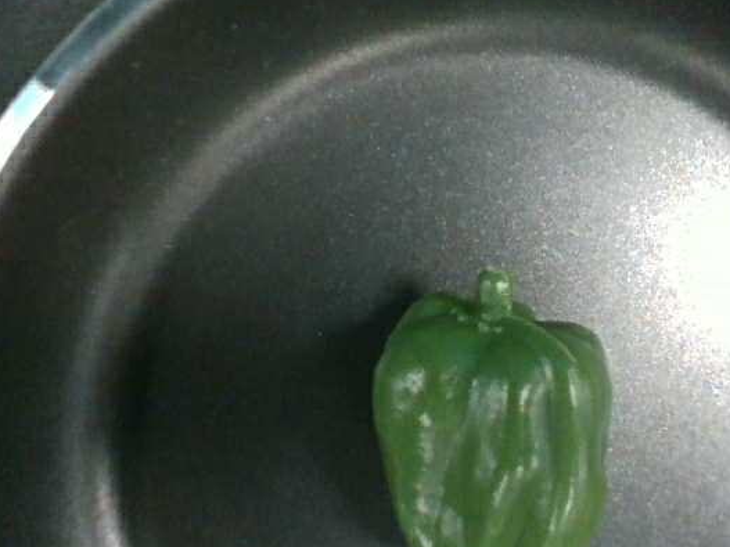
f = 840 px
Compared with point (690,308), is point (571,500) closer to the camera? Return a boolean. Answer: true
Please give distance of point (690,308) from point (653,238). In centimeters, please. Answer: 1.8 cm
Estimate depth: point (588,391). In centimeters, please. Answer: 15.2 cm
